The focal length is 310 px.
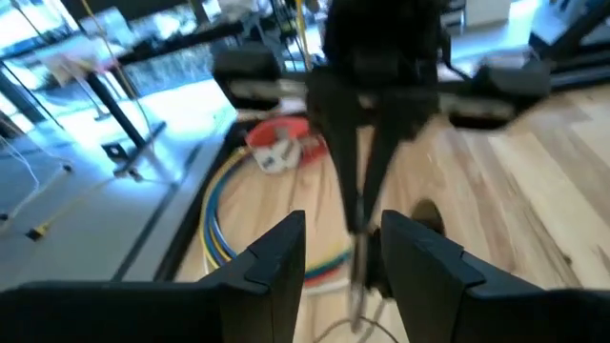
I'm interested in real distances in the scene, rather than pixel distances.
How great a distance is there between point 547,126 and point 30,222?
3.16 meters

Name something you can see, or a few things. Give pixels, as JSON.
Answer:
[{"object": "cord strand", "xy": [331, 286]}]

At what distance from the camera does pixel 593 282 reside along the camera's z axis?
270 mm

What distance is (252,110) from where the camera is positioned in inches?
8.71

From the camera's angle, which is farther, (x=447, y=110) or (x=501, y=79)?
(x=447, y=110)

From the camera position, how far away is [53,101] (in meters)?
3.71

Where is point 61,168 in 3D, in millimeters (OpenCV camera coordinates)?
(-2386, -63, 2953)

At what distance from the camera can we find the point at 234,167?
0.56 metres

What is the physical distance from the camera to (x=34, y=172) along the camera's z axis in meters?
3.02

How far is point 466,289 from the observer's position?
0.182ft

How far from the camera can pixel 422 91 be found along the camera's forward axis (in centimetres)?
17.1

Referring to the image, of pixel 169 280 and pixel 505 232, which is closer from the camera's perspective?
pixel 505 232

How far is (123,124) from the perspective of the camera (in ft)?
8.71

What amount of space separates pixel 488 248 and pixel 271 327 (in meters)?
0.33

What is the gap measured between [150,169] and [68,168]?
43.25 inches

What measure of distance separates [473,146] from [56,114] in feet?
15.82

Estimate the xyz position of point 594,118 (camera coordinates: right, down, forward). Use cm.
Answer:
(38.8, -7.6, 41.3)
